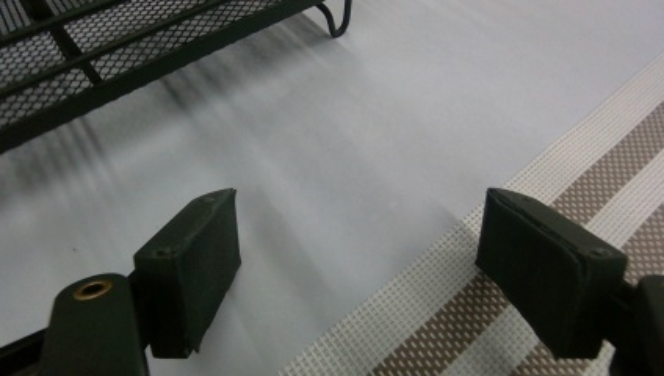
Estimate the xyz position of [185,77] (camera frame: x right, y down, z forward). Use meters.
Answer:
(-0.060, -0.046, 0.139)

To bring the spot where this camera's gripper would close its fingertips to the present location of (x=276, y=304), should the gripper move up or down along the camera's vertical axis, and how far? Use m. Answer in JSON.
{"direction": "down", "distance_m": 0.025}

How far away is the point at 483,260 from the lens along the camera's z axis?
3.84 inches

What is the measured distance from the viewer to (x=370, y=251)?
104 mm

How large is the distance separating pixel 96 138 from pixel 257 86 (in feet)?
0.20

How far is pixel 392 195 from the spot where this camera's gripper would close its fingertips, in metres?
0.01

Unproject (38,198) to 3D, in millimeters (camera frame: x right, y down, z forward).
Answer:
(-97, 3, 112)

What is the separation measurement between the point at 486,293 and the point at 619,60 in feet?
0.42

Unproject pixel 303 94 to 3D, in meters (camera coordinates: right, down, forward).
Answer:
(-0.011, -0.037, 0.135)

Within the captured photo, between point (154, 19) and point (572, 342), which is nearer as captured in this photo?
point (572, 342)

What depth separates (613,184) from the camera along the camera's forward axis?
0.383 ft

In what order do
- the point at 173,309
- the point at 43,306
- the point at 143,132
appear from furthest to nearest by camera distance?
1. the point at 143,132
2. the point at 43,306
3. the point at 173,309

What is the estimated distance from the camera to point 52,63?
13.8 centimetres

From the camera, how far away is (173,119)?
12.8 cm

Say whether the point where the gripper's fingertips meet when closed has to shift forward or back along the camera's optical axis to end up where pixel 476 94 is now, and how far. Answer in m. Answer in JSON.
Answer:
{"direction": "forward", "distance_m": 0.024}

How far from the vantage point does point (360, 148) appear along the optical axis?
123 millimetres

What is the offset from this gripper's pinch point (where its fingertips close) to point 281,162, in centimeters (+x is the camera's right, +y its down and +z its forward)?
(-2.6, -1.8, 0.7)

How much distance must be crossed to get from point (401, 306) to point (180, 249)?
0.06 m

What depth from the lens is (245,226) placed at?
108 mm

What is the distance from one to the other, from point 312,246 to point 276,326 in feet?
0.08

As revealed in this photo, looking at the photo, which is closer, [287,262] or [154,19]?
[287,262]

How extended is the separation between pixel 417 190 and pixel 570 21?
12.6 centimetres

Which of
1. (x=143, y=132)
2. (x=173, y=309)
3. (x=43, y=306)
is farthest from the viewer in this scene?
(x=143, y=132)

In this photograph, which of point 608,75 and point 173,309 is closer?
point 173,309

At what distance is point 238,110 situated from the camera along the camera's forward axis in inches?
5.16

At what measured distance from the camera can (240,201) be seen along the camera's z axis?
0.368 ft
